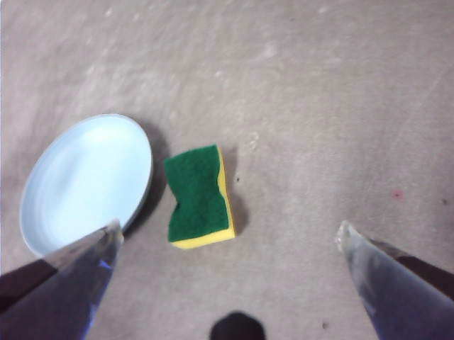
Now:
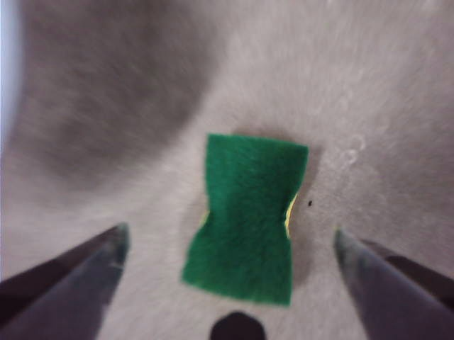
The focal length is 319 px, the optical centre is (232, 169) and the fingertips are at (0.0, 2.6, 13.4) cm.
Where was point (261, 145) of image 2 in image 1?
[190, 153]
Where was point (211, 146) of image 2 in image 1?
[167, 166]
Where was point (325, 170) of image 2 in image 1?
[241, 158]
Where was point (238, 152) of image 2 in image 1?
[180, 162]
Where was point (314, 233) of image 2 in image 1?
[245, 194]
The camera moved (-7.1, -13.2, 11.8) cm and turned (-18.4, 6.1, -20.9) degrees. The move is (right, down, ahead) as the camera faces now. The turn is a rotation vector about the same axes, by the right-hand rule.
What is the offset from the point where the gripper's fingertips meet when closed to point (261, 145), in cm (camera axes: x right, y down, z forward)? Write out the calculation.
Same point in image 1: (190, 153)
Lens distortion: small
With the camera's turn undone = (190, 153) rotated by (18.4, -6.1, 20.9) degrees = (180, 23)
Parallax in y = 23 − 145 = -122 px
Pixels from centre = 23 − 169 = -146 px
Depth = (focal length × move down − pixels from centre × move ahead) ÷ parallax = (319 × (-13.2) − (-146) × 11.8) ÷ (-122) = (-4210.8 − (-1722.8)) ÷ (-122) = -2488 ÷ (-122) = 20.4 cm
Right of the camera = (x − centre x) × depth ÷ focal length = (261 − 232) × 20.4 ÷ 319 = 1.9 cm
Down from the camera = (y − centre y) × depth ÷ focal length = (145 − 169) × 20.4 ÷ 319 = -1.5 cm
From the fingertips = (right, down, depth) − fingertips = (1.9, -1.5, 20.4) − (0.0, 2.6, 13.4) = (1.9, -4.1, 7.0) cm
Between the fingers? no
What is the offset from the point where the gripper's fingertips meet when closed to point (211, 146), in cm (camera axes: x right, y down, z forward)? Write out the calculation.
Same point in image 1: (167, 166)
Lens distortion: small
With the camera's turn undone = (167, 166) rotated by (18.4, -6.1, 20.9) degrees = (151, 27)
Parallax in y = 27 − 146 = -119 px
Pixels from centre = 27 − 169 = -142 px
Depth = (focal length × move down − pixels from centre × move ahead) ÷ parallax = (319 × (-13.2) − (-142) × 11.8) ÷ (-119) = (-4210.8 − (-1675.6)) ÷ (-119) = -2535.2 ÷ (-119) = 21.3 cm
Right of the camera = (x − centre x) × depth ÷ focal length = (211 − 232) × 21.3 ÷ 319 = -1.4 cm
Down from the camera = (y − centre y) × depth ÷ focal length = (146 − 169) × 21.3 ÷ 319 = -1.5 cm
From the fingertips = (right, down, depth) − fingertips = (-1.4, -1.5, 21.3) − (0.0, 2.6, 13.4) = (-1.4, -4.1, 7.9) cm
Between the fingers? no
